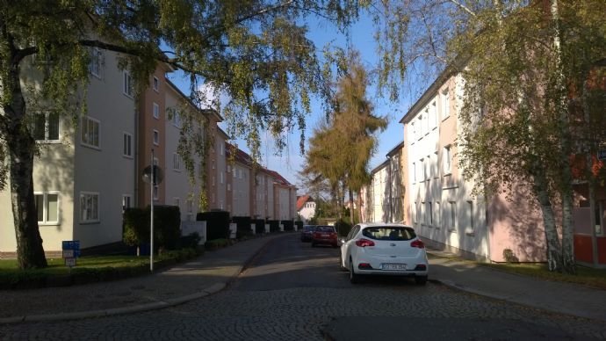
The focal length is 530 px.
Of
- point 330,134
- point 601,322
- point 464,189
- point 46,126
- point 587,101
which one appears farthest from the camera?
point 330,134

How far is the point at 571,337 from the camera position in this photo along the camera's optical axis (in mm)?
7215

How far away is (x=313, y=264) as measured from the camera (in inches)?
726

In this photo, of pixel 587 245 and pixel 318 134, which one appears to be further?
pixel 318 134

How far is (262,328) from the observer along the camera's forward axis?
25.3 ft

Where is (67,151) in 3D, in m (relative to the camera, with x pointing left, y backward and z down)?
(8.93, -20.00, -0.72)

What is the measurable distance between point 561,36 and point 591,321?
6876 mm

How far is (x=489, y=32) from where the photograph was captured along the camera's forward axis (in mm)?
12773

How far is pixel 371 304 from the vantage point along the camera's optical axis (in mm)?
9836

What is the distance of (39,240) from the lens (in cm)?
1385

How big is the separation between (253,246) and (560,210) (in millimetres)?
16215

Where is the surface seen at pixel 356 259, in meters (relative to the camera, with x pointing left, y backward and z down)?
(-1.28, -12.72, 2.15)

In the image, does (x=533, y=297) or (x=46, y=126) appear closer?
(x=533, y=297)

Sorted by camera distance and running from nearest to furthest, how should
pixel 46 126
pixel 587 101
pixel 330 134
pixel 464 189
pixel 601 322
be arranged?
pixel 601 322 < pixel 587 101 < pixel 46 126 < pixel 464 189 < pixel 330 134

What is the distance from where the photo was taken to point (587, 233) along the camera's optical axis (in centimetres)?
1873

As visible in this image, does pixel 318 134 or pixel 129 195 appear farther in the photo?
pixel 318 134

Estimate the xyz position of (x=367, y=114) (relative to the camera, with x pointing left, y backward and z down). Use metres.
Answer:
(-5.28, -43.16, -4.56)

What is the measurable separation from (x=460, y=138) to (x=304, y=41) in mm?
6523

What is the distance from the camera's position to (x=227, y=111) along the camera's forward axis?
38.7 ft

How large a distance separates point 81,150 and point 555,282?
17064 millimetres

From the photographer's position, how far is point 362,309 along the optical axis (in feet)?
30.3

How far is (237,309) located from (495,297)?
17.1 ft

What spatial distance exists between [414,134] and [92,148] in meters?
20.9
